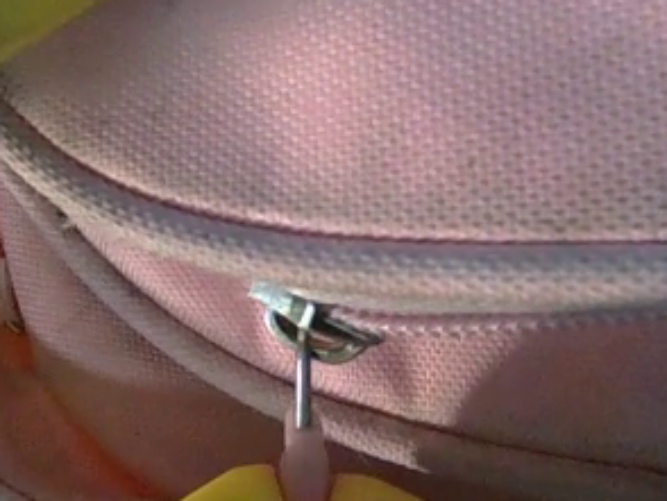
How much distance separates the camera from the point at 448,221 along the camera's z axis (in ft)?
0.266

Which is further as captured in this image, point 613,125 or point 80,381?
point 80,381

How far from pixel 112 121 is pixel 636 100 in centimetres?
5.0

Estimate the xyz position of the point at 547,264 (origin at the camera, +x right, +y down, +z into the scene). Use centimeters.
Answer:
(1.9, 0.1, 7.8)

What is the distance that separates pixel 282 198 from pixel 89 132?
0.87 inches

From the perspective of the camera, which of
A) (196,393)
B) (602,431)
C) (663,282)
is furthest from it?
(196,393)

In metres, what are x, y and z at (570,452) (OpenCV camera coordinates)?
(0.026, 0.022, 0.099)

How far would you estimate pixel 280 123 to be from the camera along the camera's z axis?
85 mm

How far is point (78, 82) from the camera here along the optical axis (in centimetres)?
9.1

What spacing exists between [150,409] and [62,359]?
0.048ft

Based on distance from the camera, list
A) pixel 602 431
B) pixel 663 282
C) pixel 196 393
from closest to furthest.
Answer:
pixel 663 282
pixel 602 431
pixel 196 393

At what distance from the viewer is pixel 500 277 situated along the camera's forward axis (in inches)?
3.12

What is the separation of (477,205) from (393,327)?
0.018 metres

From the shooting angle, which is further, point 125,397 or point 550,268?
point 125,397

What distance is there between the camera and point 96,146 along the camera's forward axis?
0.090 meters

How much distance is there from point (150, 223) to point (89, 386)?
0.141 ft

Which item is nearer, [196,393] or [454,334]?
[454,334]

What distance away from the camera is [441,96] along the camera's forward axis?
0.264 feet

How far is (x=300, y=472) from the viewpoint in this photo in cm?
8.8

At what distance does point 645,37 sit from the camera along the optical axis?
7.6cm

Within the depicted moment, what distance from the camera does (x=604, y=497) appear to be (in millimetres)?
97

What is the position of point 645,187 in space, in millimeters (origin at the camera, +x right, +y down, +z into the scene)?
(26, -5, 76)

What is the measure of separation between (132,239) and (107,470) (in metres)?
0.047
